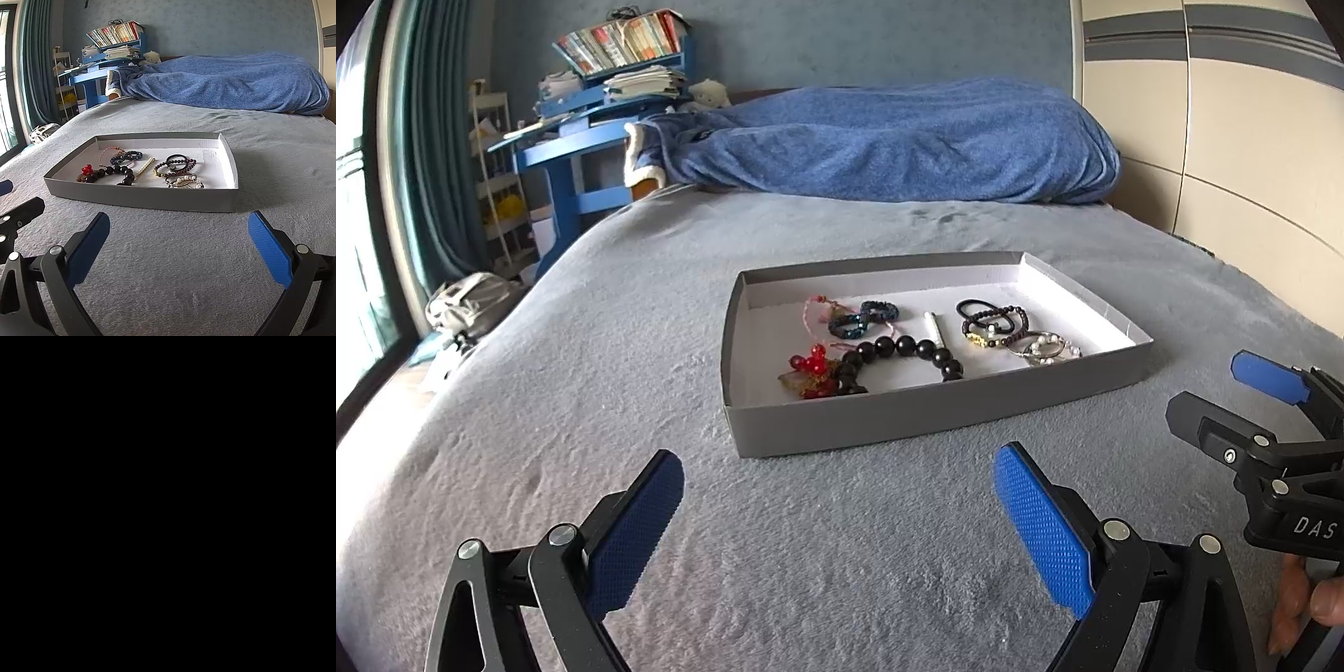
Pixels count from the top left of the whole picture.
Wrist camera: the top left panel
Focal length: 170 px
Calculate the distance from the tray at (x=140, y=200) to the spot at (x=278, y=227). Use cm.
Around 17.2 cm

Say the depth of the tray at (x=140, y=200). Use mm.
Around 208 mm

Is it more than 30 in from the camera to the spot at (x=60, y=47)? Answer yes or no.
Yes

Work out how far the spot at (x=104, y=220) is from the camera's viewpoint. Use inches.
Around 4.1 in

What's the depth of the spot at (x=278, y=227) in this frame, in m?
Around 0.165 m

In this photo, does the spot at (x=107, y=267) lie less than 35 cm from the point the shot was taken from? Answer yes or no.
Yes

